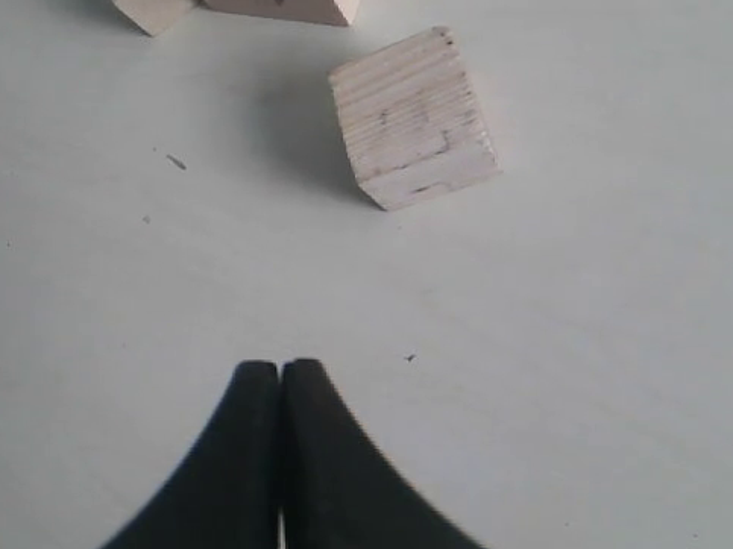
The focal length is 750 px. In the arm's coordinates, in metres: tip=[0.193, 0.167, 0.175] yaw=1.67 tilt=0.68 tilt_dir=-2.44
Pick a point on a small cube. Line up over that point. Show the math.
Small cube: pixel (416, 138)
Spot straight below the gripper: (470, 382)
Offset right in the picture ≈ -0.010 m
Offset up in the picture ≈ 0.089 m
Picture right, in the arm's axes = (cos(yaw), sin(yaw)) = (cos(1.67), sin(1.67)) = (-0.099, 0.995)
Picture up, in the arm's axes = (-sin(yaw), cos(yaw)) = (-0.995, -0.099)
Move = offset right * picture right + offset up * picture up = -0.010 * (-0.099, 0.995) + 0.089 * (-0.995, -0.099) = (-0.088, -0.019) m
Goal = tip + move = (0.193, 0.167) + (-0.088, -0.019) = (0.105, 0.148) m
Distance to move = sqrt((-0.088)^2 + (-0.019)^2) = 0.090 m
Already lined up (within 0.02 m)? 0.090 >= 0.02, so no
